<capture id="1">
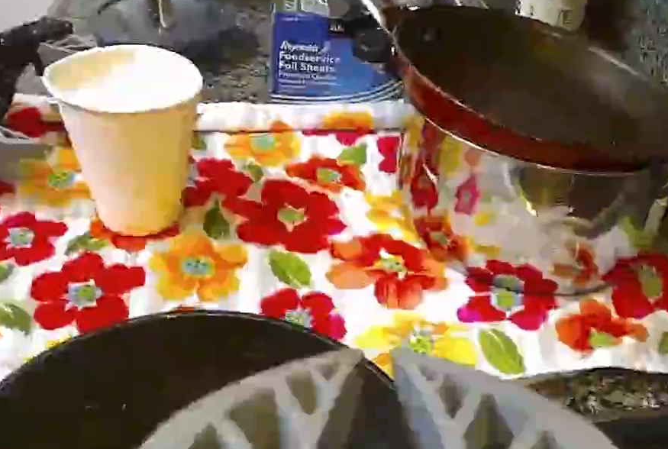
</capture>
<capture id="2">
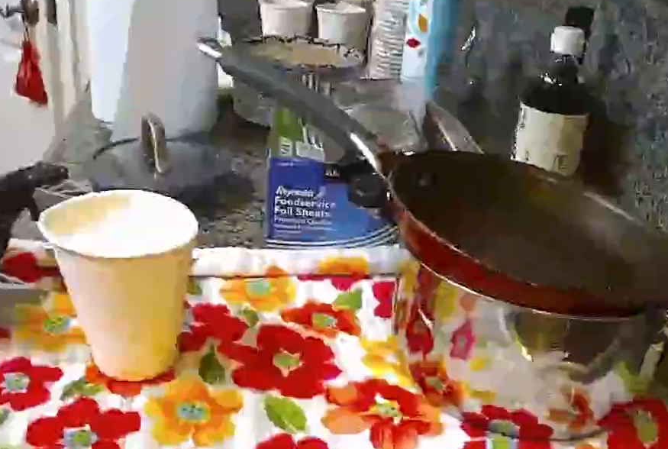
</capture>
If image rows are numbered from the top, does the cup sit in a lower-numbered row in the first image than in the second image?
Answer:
yes
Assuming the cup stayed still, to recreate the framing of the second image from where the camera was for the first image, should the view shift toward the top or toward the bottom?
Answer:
toward the top
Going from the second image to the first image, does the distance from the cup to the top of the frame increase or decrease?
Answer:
decrease
